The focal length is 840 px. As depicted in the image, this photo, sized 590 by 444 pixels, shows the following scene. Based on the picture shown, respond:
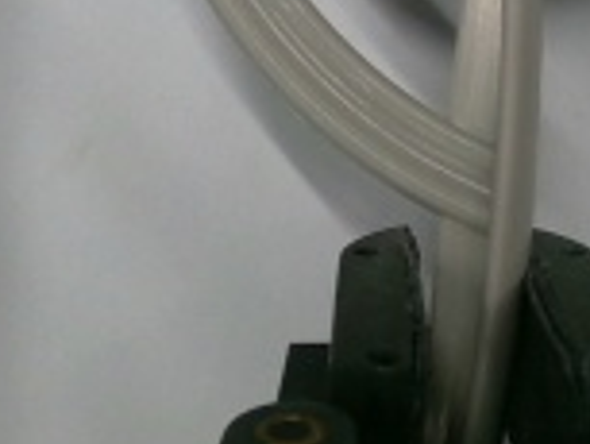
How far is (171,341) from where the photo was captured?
12.1cm

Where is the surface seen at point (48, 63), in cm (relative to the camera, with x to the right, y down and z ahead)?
(-3.7, -2.4, 13.3)

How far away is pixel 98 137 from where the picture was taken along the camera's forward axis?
0.423 ft

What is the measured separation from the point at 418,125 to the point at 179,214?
0.156 feet

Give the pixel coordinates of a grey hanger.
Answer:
[499,133]

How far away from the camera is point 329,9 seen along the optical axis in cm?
12.3

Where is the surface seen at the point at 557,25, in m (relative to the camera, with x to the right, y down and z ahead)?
(0.037, -0.027, 0.114)

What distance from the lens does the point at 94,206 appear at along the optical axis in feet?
0.417

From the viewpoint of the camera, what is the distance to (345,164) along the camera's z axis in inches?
4.66

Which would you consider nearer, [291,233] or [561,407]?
[561,407]

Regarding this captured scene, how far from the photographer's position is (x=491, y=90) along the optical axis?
0.285ft

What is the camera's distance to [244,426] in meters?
0.068

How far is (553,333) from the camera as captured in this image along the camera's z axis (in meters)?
0.075

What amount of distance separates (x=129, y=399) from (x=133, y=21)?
56 millimetres

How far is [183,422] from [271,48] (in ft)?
0.182
